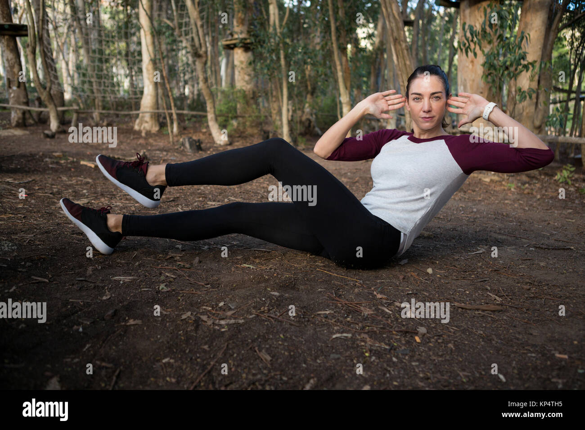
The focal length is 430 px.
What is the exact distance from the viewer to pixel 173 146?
768 cm

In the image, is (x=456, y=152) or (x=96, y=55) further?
(x=96, y=55)

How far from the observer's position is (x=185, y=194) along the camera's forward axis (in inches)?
176

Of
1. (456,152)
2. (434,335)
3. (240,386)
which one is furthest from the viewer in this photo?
(456,152)

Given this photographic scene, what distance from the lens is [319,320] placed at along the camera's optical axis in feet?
5.89

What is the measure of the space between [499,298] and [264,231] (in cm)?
122

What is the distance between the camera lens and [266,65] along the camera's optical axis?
788 centimetres

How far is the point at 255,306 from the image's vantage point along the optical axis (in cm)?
188

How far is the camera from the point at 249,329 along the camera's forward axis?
1688 mm

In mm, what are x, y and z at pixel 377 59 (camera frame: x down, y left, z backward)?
(-4565, -2497, -12555)

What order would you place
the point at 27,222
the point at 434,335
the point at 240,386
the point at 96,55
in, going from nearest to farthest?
the point at 240,386, the point at 434,335, the point at 27,222, the point at 96,55

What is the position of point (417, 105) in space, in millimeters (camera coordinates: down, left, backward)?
(-560, -636, -2184)

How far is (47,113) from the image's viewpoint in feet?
32.9

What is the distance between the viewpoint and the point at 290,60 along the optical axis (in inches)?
306

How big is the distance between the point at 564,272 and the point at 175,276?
2.15 meters

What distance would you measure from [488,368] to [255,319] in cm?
88

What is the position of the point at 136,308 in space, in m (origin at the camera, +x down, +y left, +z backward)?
(0.39, 0.66, -1.81)

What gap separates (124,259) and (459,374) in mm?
1743

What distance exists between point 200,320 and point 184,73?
9.74 metres

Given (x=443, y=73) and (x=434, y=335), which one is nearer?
(x=434, y=335)

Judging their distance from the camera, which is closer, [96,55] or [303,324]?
[303,324]

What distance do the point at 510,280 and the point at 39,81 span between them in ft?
27.3

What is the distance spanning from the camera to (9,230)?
2.67 metres
